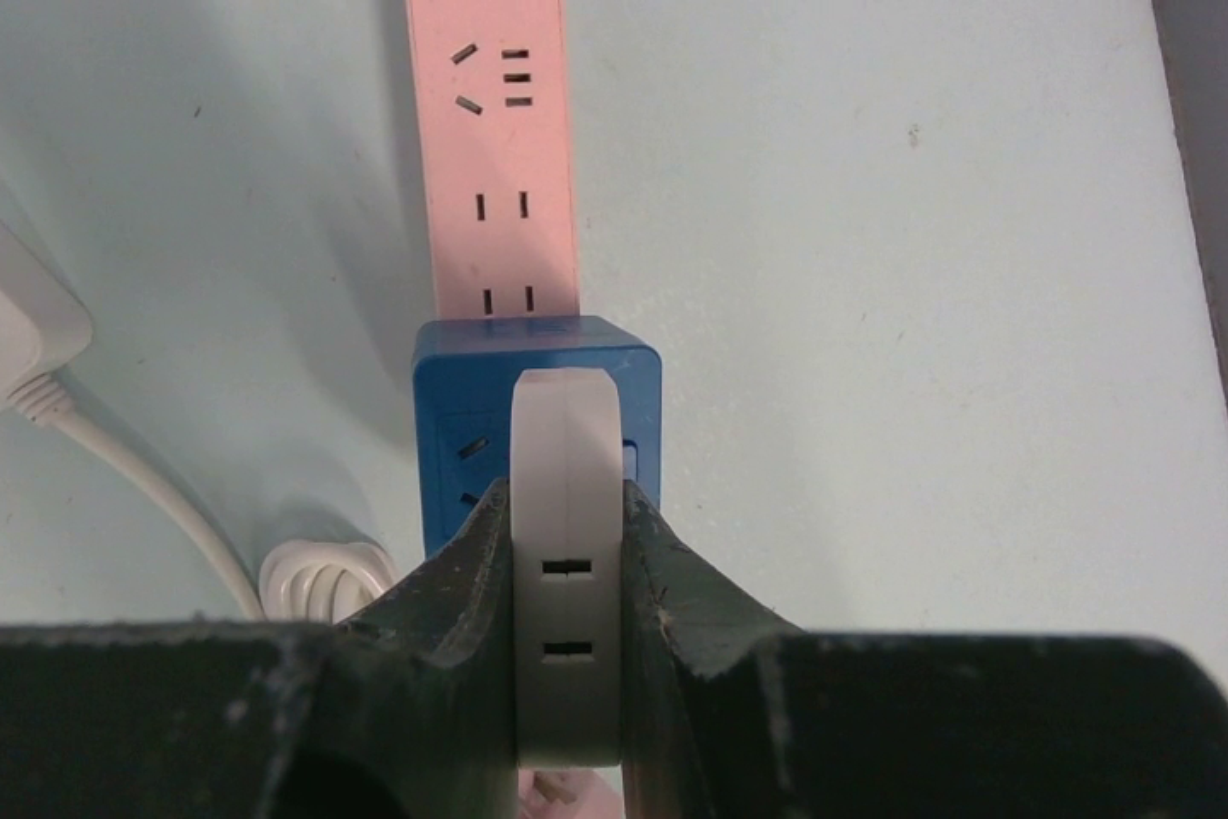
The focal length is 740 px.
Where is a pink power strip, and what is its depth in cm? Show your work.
Position in the image: (488, 50)
Edge pixels: (424, 162), (570, 152)
Span in pixels = √((570 − 424)² + (162 − 152)²) = 146 px
Actual span ≈ 4.4 cm
Distance from the camera = focal length × actual span / span in pixels = 740 × 4.4 / 146 = 22.3 cm
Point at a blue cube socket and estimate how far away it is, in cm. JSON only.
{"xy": [473, 354], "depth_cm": 17.0}
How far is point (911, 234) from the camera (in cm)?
27.7
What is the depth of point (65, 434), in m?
0.23
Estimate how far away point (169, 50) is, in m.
0.21
